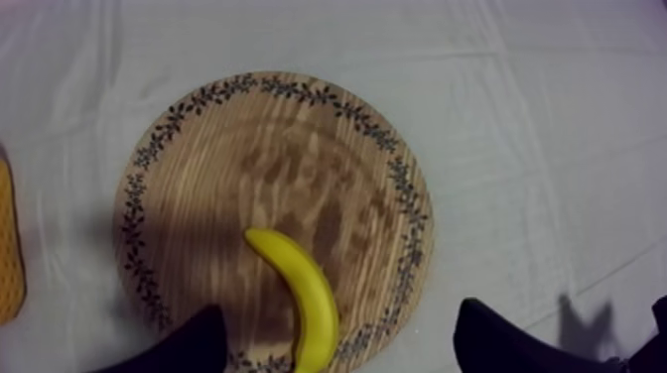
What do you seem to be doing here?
Picking up or placing a banana

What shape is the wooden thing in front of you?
It is round.

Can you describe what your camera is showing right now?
A yellow banana lies on a round wooden board with a dark leafy border, set on a pale cloth, with dark gripper fingers at the bottom edge and part of an orange-yellow object at the left.

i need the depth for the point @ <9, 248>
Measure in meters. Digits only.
0.302

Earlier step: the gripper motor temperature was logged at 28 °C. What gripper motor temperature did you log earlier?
The gripper motor temperature was logged at 28 °C.

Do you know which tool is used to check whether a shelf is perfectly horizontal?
A spirit level

